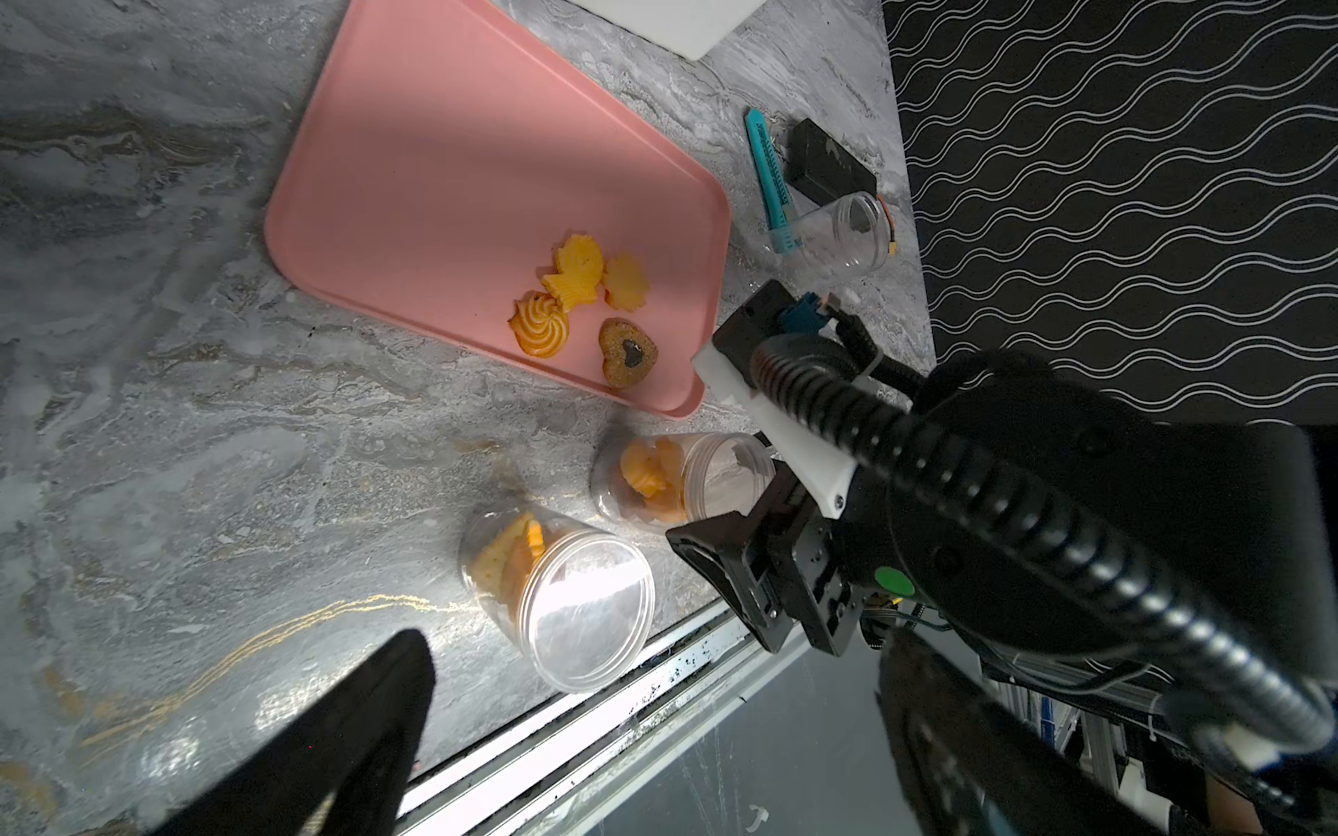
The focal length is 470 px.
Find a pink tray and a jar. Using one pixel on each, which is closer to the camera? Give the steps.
Pink tray: pixel (467, 152), depth ≈ 30.6 cm
Jar: pixel (559, 582), depth ≈ 19.9 cm
Compare the depths: 19.9 < 30.6
Closer: jar
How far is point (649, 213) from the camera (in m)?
0.393
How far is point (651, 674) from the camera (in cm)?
36.0
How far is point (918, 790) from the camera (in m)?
0.084
